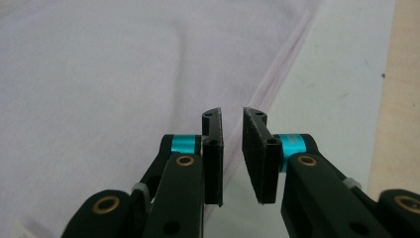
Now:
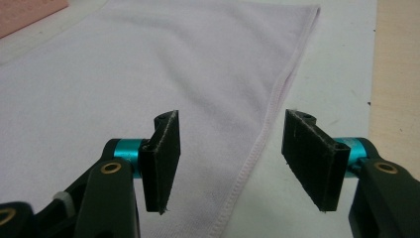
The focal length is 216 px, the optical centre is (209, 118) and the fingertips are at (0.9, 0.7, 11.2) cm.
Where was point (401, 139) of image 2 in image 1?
[413, 114]
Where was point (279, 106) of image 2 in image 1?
[283, 76]
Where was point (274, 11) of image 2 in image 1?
out of view
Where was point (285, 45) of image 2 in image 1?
[296, 4]
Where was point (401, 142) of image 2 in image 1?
[412, 118]
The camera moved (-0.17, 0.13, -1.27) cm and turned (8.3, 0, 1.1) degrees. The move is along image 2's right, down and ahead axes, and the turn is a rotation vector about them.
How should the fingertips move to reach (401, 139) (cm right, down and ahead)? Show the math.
In image 1: (413, 114)
Lens distortion: small
Without the rotation = (413, 114) rotated by (-8.3, 0, -1.1) degrees = (415, 141)
Shift in x = 415 - 401 = 14 px
Pixels from centre = 415 - 209 = 206 px
Depth = (focal length * move right - pixels from centre * move ahead) / shift = (216 * (-0.17) - 206 * (-1.27)) / 14 = (-36.72 - (-261.62)) / 14 = 224.9 / 14 = 16.1 cm
Right of the camera: about 14.5 cm
Down from the camera: about 1.6 cm
From the fingertips = (right, down, depth) - fingertips = (14.5, 1.6, 16.1) - (0.9, 0.7, 11.2) = (13.6, 0.9, 4.9) cm
If I closed now, would that point be between the fingertips? no
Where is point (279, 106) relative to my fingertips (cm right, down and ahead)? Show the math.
In image 1: (283, 76)
Lens distortion: small
Without the rotation = (283, 76) rotated by (-8.3, 0, -1.1) degrees = (281, 106)
Shift in x = 281 - 279 = 2 px, too small to triangulate
Estimated depth: about 18.6 cm
Right of the camera = (x - centre x) * depth / focal length = (279 - 209) * 18.6 / 216 = 6.0 cm
Down from the camera = (y - centre y) * depth / focal length = (106 - 118) * 18.6 / 216 = -1.0 cm
From the fingertips = (right, down, depth) - fingertips = (6.0, -1.0, 18.6) - (0.9, 0.7, 11.2) = (5.1, -1.7, 7.4) cm
If I closed now, would that point be between the fingertips? no
